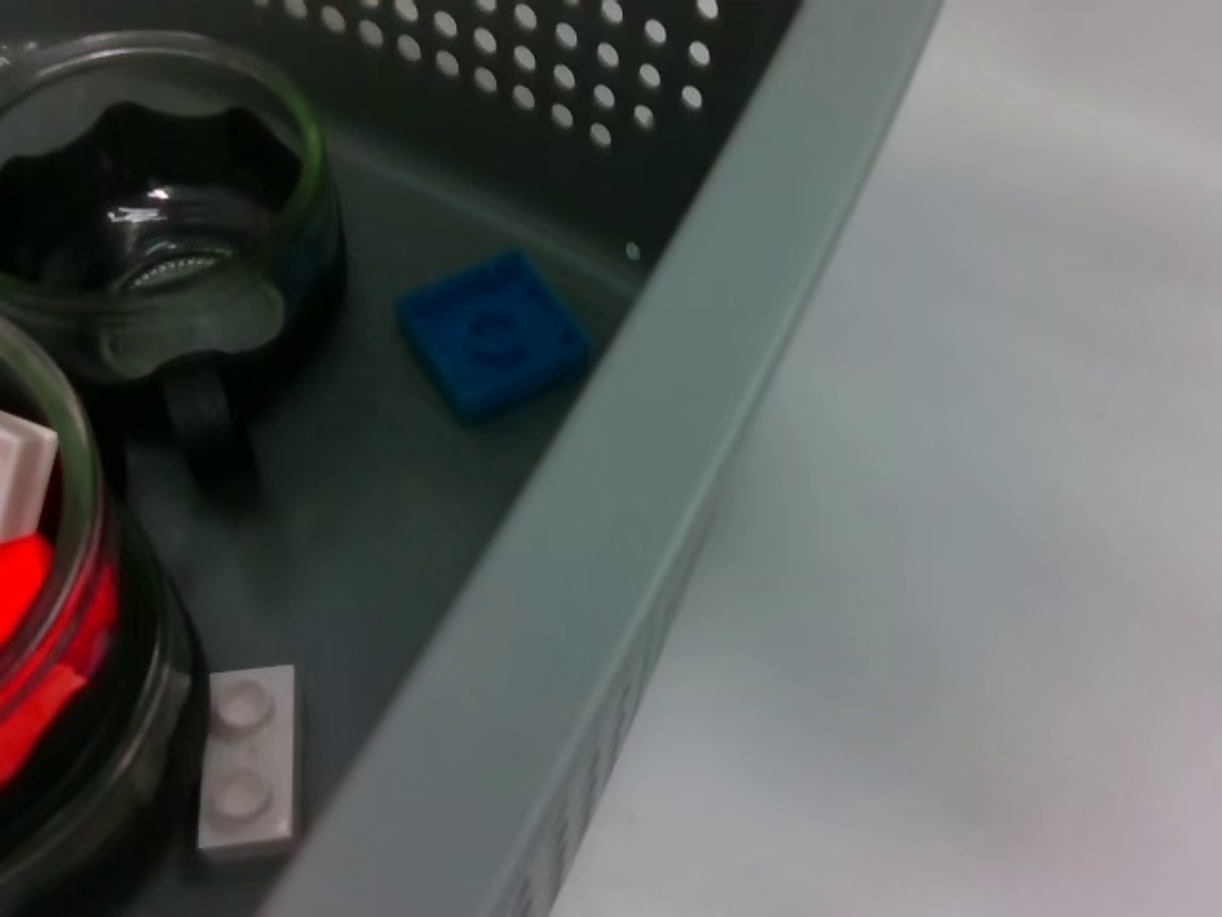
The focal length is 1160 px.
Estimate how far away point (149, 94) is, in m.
0.25
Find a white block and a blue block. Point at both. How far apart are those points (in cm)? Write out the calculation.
White block: at (249, 782), depth ≈ 20.2 cm
Blue block: at (493, 333), depth ≈ 25.8 cm
Difference across the image ≈ 9.2 cm
Depth difference = 25.8 − 20.2 = 5.6 cm
Distance = √(difference across the image² + depth difference²) = √(9.2² + 5.6²) = 10.8 cm
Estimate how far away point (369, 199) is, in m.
0.28
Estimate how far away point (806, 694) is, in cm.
22.8
